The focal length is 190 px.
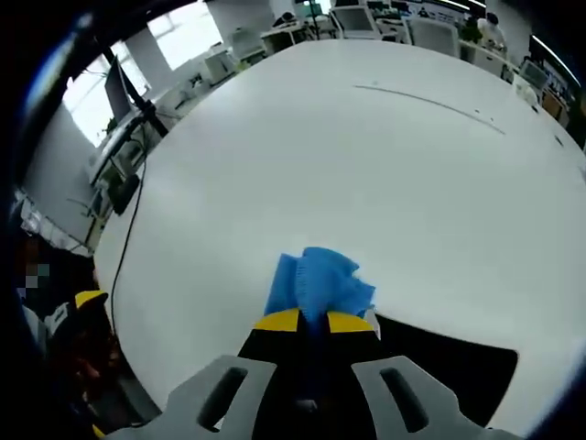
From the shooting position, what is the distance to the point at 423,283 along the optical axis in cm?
12.2

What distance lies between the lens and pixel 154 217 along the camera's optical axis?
0.755 feet

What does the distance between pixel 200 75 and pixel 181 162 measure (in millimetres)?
4659

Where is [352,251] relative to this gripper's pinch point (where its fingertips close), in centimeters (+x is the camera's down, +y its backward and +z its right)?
(-3.4, -1.9, 2.6)

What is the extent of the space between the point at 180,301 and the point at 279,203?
5.75 inches

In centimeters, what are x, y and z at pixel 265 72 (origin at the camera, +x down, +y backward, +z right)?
(-43.4, -41.8, -11.4)

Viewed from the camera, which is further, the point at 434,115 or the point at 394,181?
the point at 434,115

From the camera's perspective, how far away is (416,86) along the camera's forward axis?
0.813 ft

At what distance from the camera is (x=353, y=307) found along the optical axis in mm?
111

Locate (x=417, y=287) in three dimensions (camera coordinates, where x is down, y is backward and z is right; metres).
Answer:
(0.047, -0.122, 0.085)

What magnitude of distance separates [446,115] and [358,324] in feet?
1.018

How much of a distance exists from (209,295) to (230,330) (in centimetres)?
4.0

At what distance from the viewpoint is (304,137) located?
222 millimetres

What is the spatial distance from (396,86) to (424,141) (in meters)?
0.168

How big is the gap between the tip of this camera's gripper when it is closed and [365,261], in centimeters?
4.6

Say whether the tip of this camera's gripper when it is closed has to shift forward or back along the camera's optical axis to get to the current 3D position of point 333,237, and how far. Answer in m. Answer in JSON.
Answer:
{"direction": "forward", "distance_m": 0.028}

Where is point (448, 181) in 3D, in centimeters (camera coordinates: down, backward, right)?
(-4.3, -15.3, 14.5)

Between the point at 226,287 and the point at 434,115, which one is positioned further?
the point at 434,115

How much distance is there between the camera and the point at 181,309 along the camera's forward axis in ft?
0.505

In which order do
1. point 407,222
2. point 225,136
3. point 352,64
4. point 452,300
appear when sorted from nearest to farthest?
point 452,300, point 407,222, point 225,136, point 352,64

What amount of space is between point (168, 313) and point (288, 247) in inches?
6.09

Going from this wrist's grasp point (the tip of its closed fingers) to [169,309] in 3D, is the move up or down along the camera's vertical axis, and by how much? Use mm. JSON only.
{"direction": "down", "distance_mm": 36}

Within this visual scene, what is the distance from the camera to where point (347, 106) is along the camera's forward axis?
240 millimetres

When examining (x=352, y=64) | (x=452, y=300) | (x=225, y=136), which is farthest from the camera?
(x=352, y=64)

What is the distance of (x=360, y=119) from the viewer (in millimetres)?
219

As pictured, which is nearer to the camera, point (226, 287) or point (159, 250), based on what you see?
point (226, 287)

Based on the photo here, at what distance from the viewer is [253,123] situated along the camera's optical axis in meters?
0.271
